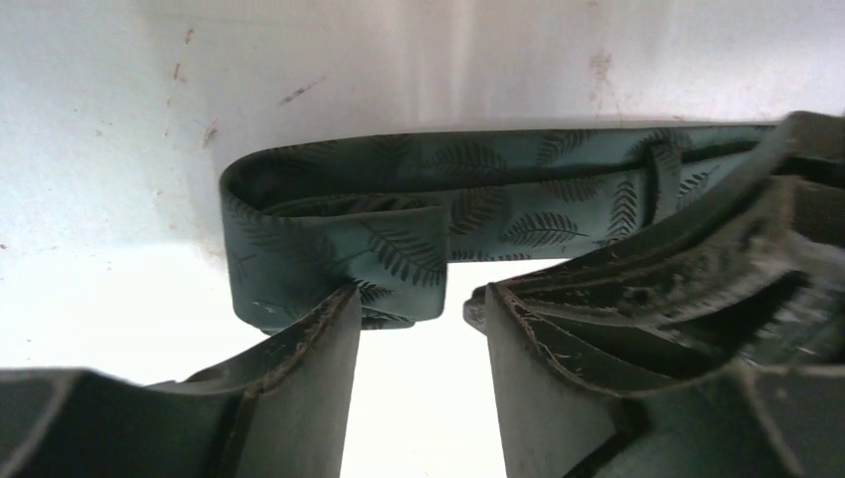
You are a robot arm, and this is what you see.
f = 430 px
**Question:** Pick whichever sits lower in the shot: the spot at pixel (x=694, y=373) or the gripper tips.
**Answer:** the spot at pixel (x=694, y=373)

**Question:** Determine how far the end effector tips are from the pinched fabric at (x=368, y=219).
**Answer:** 36 mm

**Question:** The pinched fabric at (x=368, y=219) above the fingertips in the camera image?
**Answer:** yes

